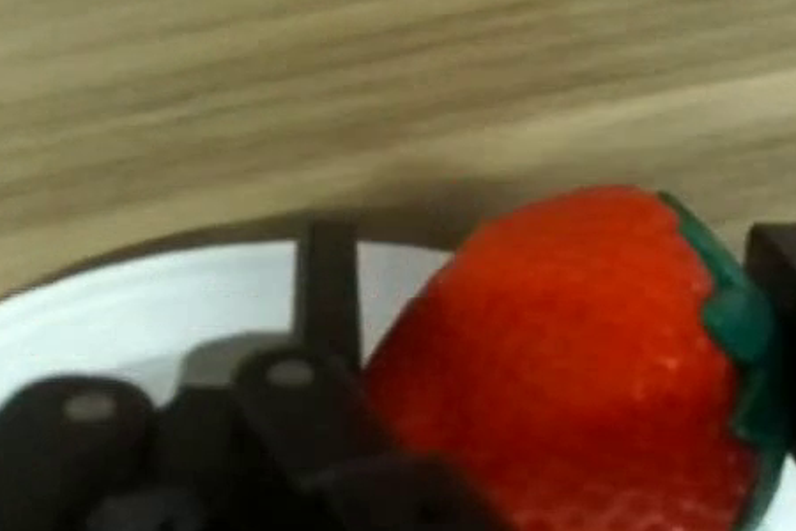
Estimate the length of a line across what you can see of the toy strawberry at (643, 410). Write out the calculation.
Actual size ≈ 4.6 cm
Edge pixels: (457, 253), (764, 512)
Apparent size = √((764 - 457)² + (512 - 253)²) = 402 px
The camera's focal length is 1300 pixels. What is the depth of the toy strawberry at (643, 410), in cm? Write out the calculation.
Depth = focal length × actual size / apparent size = 1300 × 4.6 / 402 = 14.9 cm
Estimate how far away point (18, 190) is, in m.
0.203
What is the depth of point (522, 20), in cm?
19.7
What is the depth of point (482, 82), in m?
0.200
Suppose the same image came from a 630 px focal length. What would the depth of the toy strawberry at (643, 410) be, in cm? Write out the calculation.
Depth = focal length × actual size / apparent size = 630 × 4.6 / 402 = 7.2 cm
